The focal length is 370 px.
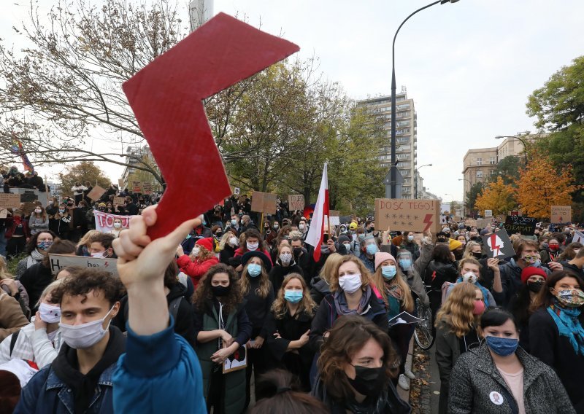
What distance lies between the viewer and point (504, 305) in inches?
205

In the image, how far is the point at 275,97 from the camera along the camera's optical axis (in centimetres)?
1423

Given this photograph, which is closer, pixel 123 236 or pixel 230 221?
pixel 123 236

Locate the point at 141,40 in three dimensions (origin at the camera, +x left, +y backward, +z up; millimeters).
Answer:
(4513, -11133, 5018)

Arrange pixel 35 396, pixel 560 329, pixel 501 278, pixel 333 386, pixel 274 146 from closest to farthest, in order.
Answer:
pixel 35 396
pixel 333 386
pixel 560 329
pixel 501 278
pixel 274 146

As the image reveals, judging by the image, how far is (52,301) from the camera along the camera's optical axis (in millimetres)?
2170

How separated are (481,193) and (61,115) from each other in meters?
67.2

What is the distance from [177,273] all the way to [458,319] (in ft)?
9.21

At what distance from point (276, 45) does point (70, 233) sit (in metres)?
11.9

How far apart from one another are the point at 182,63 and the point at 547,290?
148 inches

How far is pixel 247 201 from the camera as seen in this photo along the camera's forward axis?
1839 cm

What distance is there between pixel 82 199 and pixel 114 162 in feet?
11.0

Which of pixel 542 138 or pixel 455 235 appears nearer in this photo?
pixel 455 235

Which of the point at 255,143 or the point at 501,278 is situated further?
the point at 255,143

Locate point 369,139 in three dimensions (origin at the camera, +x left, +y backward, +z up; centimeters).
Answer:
(-625, -2973, 543)

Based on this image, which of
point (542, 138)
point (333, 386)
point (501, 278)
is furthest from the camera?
point (542, 138)

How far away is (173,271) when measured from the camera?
3.28 m

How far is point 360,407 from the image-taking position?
7.12 ft

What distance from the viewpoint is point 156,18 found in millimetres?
11047

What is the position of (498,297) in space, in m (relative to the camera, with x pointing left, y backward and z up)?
(-2.83, -5.08, -1.25)

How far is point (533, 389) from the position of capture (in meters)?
2.41

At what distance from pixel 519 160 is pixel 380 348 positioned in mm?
58080

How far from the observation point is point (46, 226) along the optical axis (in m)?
9.27
